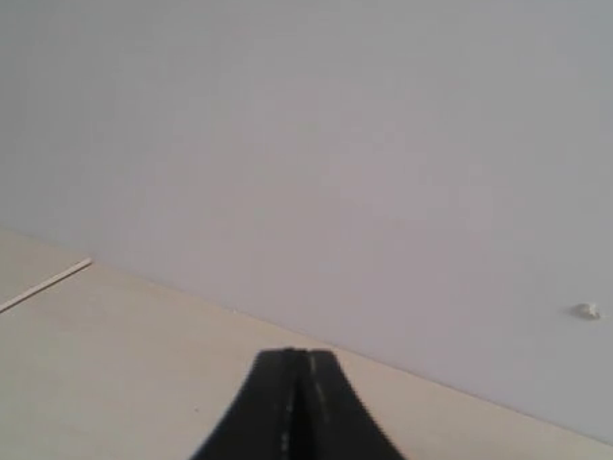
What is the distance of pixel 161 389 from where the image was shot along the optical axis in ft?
1.746

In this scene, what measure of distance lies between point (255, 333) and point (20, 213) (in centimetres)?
29.1

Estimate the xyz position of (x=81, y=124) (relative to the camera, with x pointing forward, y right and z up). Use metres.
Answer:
(0.661, -0.225, 0.105)

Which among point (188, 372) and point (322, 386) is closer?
point (322, 386)

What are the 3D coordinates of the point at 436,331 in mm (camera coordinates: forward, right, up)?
(648, 126, -98)

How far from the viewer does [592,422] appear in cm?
64.1

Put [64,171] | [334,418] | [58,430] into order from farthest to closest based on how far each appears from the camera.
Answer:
[64,171]
[58,430]
[334,418]

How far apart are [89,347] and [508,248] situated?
1.231 ft

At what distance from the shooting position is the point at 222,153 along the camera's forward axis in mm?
636

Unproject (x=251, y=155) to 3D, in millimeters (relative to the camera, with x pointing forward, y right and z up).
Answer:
(629, -52, 71)

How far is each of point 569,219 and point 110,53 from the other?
444mm

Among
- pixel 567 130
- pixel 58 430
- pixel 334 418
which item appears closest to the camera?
pixel 334 418

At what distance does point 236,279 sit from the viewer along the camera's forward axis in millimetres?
681

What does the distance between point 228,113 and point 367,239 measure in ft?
0.580

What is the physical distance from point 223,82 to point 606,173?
0.342 meters

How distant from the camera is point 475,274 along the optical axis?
618mm

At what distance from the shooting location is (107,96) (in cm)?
64.4

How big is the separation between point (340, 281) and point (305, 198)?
9.0cm

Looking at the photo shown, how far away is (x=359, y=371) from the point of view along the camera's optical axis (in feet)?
2.129

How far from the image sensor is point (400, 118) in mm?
584

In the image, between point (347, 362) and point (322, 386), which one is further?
point (347, 362)

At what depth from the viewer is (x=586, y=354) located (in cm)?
62.0
